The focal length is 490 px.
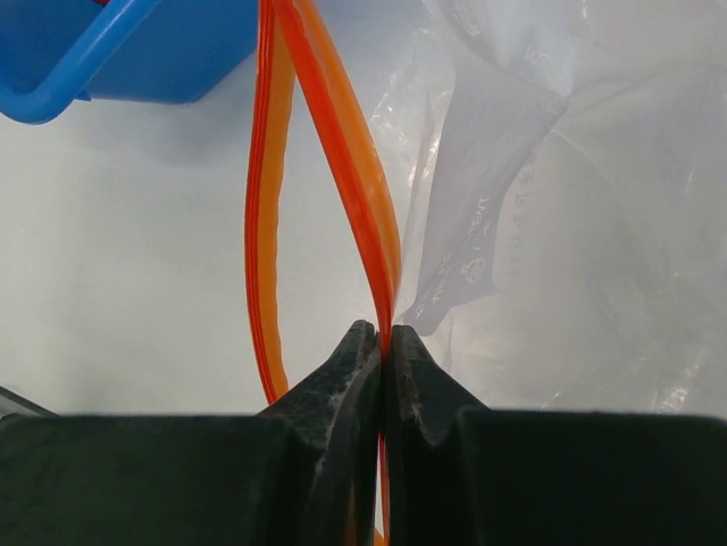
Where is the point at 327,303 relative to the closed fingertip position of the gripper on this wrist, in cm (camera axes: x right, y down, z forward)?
(-3.2, 0.4, 21.0)

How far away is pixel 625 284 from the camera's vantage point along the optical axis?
277 mm

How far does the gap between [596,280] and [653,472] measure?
0.919 ft

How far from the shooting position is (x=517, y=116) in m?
0.300

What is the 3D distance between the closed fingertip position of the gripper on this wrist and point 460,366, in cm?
18.9

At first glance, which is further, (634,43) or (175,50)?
(175,50)

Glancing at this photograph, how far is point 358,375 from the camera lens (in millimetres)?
95

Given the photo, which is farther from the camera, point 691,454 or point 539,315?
point 539,315

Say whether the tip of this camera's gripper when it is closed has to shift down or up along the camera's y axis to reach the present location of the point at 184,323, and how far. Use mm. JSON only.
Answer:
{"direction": "down", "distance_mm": 24}

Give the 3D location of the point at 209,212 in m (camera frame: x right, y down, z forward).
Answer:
(-0.121, -0.048, 0.395)

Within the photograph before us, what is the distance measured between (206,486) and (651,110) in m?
0.307

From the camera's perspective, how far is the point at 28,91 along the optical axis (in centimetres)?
29.0

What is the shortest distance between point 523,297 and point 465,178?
86 mm

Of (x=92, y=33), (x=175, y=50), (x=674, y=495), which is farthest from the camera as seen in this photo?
(x=175, y=50)

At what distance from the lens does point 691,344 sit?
0.266m

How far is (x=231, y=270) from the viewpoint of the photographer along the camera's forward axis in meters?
0.391

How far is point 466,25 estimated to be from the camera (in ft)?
1.016

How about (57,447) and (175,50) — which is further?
(175,50)

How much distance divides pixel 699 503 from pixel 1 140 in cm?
60.3

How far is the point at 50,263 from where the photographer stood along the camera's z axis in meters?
0.474

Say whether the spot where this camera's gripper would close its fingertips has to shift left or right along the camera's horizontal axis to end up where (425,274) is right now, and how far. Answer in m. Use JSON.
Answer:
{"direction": "right", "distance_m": 0.036}

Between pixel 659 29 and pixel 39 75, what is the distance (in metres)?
0.367

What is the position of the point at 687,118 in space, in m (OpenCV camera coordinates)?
(0.179, -0.085, 0.257)

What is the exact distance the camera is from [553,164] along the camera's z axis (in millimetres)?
288

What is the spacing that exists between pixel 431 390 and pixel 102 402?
461 millimetres

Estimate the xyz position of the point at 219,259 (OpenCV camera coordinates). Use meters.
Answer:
(-0.113, -0.010, 0.394)

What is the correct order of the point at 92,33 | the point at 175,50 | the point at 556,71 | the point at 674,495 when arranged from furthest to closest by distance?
the point at 175,50 > the point at 556,71 > the point at 92,33 > the point at 674,495
